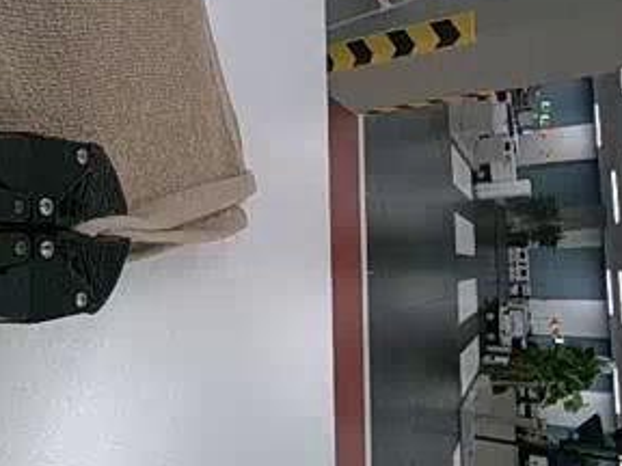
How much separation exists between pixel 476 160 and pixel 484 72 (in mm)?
5994

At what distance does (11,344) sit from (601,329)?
1381.6cm

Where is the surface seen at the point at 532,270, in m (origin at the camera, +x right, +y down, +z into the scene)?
(5.763, 0.983, 12.581)

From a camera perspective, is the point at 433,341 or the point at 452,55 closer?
the point at 452,55

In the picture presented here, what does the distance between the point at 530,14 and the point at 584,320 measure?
12082mm

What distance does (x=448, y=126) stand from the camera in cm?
627.4

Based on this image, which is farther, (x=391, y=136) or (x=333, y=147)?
(x=391, y=136)

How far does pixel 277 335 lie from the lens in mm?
365

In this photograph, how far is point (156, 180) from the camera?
9.57 inches

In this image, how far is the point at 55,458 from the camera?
197mm

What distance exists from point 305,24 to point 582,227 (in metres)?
13.424

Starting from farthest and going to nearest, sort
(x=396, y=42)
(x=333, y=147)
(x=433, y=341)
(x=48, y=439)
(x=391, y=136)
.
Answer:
1. (x=433, y=341)
2. (x=391, y=136)
3. (x=333, y=147)
4. (x=396, y=42)
5. (x=48, y=439)

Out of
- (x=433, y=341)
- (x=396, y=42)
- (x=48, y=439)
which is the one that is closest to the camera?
(x=48, y=439)

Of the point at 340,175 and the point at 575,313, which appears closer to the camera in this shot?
the point at 340,175

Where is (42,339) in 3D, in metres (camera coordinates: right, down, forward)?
(-0.116, 0.046, 0.195)

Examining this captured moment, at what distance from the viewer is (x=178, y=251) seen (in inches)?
10.68

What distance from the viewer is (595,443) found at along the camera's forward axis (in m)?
5.287

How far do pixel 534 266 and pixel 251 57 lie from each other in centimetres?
1356.5

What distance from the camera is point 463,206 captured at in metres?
7.022

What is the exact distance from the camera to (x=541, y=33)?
1953mm

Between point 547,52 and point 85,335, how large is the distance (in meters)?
2.386

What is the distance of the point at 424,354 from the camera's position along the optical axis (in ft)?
14.723

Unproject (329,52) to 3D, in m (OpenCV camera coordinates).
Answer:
(0.082, -0.848, 2.190)
